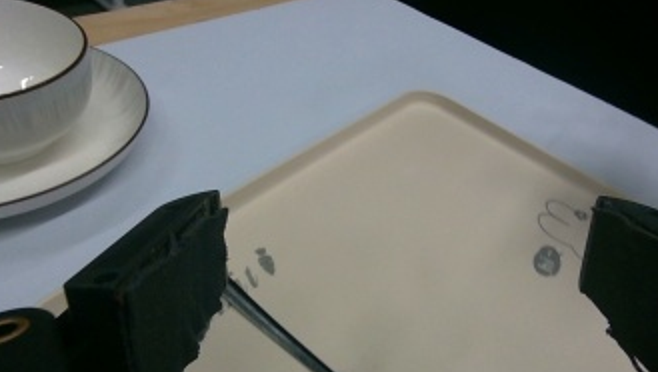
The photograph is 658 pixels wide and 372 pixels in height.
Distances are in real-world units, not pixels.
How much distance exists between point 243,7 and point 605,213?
555 mm

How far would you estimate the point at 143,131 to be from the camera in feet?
1.072

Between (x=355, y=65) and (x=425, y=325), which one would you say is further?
(x=355, y=65)

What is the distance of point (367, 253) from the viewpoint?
271 mm

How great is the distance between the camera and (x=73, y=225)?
25.7 cm

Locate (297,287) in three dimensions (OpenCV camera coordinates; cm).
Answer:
(-1.8, 5.7, 24.5)

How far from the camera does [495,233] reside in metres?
0.303

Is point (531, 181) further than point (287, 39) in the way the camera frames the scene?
No

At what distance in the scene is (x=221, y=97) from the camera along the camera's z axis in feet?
1.227

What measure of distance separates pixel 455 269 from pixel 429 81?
0.252m

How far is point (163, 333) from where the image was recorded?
72 millimetres

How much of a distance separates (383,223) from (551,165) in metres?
0.182

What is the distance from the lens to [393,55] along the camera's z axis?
0.493 meters

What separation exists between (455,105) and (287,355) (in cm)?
28.9

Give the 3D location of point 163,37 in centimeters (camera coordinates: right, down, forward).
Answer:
(-15.7, -14.1, 43.1)

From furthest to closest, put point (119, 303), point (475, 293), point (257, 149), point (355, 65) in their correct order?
1. point (355, 65)
2. point (257, 149)
3. point (475, 293)
4. point (119, 303)

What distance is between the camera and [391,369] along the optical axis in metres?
0.217

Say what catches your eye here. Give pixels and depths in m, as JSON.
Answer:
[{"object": "handle", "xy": [311, 361], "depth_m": 0.215}]
